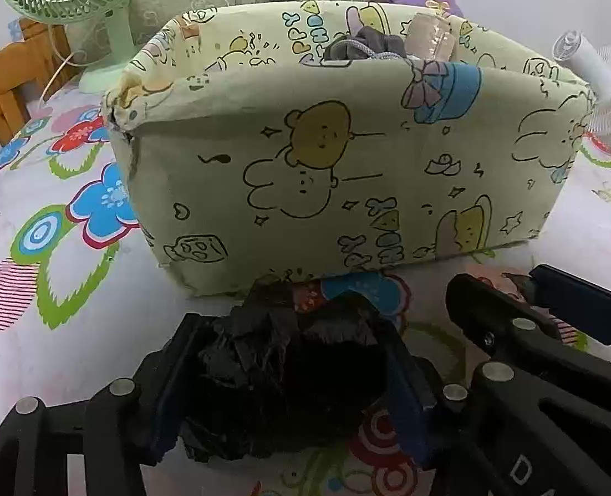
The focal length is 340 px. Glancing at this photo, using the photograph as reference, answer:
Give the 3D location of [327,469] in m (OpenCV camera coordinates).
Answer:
(0.009, 0.078, 0.102)

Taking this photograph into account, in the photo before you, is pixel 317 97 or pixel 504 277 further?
pixel 504 277

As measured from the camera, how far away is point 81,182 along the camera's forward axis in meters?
0.216

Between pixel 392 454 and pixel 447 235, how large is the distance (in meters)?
0.094

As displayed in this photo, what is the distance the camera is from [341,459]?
0.104 meters

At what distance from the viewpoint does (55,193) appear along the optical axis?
0.683 feet

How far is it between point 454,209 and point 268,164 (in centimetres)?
8.1

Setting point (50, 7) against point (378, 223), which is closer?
point (378, 223)

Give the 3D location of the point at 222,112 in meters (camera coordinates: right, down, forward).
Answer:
(-0.021, -0.034, 0.079)

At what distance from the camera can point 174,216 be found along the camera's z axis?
104 millimetres

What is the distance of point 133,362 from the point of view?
0.419 ft

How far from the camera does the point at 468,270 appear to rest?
0.159 meters

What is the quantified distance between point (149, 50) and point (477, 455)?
0.166 metres

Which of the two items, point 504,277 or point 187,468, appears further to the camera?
point 504,277

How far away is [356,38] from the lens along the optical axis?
0.616ft

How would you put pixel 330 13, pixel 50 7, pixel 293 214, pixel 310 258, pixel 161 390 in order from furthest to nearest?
pixel 50 7 > pixel 330 13 > pixel 310 258 > pixel 293 214 > pixel 161 390

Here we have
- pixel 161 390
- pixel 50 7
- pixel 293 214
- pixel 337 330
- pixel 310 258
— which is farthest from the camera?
pixel 50 7

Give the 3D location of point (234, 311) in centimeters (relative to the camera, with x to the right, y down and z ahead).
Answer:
(-2.0, 1.8, 9.5)

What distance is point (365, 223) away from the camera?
0.128m

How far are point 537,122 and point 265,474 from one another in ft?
0.537

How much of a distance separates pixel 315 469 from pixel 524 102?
0.148 m

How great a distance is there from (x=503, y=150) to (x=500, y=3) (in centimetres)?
69.6

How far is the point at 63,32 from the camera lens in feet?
1.281
